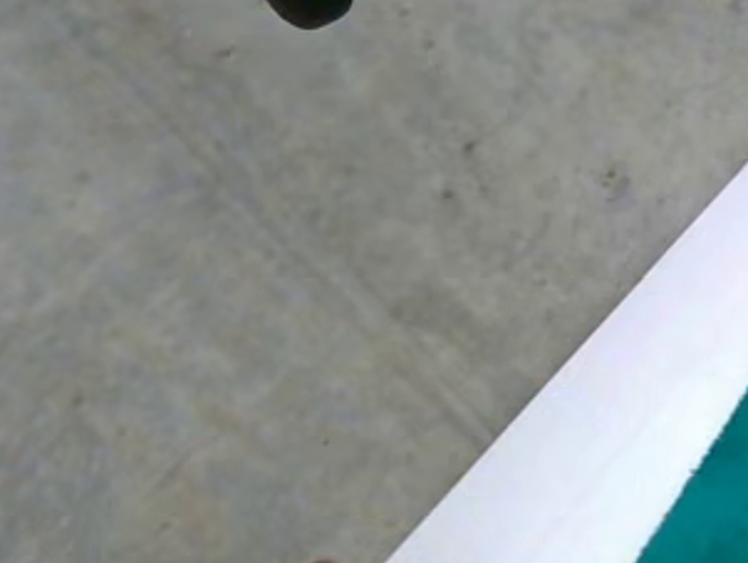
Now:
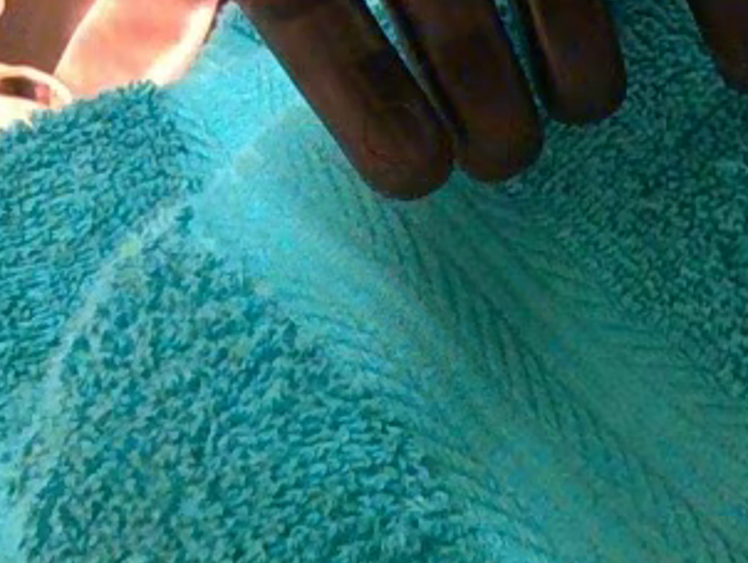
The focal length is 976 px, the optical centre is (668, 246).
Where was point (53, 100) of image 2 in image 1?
out of view
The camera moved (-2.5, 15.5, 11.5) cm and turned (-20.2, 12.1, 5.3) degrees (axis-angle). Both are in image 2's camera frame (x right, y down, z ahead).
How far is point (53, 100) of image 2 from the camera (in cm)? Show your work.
In image 1: out of view, so can't triangulate
Estimated depth ~ 35.4 cm
